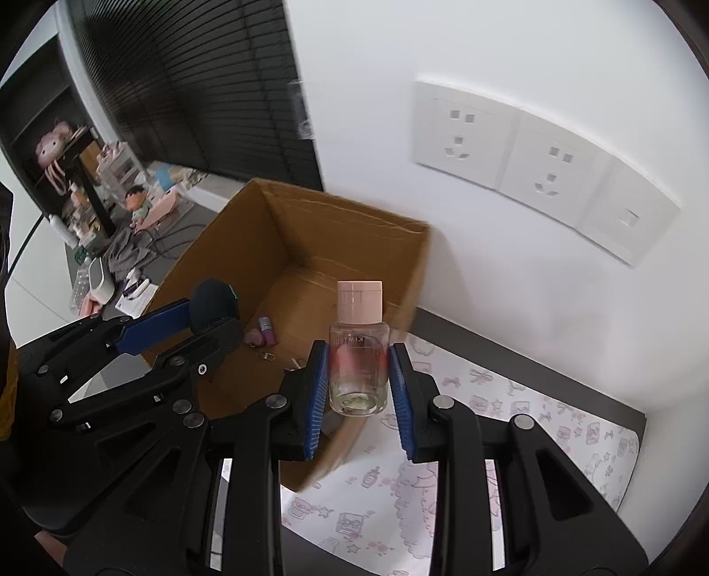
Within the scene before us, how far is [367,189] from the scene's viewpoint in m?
0.310

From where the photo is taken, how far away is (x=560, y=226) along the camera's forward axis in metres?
0.196

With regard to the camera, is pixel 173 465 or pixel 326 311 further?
pixel 326 311

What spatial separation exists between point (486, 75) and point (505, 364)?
418 mm

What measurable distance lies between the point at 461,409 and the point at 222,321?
12.2cm

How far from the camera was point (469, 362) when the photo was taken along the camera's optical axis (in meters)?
0.405

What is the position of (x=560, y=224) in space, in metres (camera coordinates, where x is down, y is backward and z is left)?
(-0.050, -0.195, -0.186)

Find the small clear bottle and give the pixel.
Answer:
[358,355]

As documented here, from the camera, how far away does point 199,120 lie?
0.427 m

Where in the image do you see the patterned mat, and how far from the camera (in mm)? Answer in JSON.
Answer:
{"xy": [547, 418], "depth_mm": 330}

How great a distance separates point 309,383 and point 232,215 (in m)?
0.335

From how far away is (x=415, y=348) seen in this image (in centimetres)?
43.0

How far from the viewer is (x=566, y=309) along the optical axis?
26.4 cm

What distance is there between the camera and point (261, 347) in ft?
1.443

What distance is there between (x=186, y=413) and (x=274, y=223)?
40.8 centimetres

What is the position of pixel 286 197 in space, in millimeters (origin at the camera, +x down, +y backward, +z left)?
(-117, -372, 101)

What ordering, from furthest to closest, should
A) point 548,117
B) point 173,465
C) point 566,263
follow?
point 566,263
point 548,117
point 173,465

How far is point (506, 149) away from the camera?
0.570ft

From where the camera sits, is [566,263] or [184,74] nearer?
[566,263]
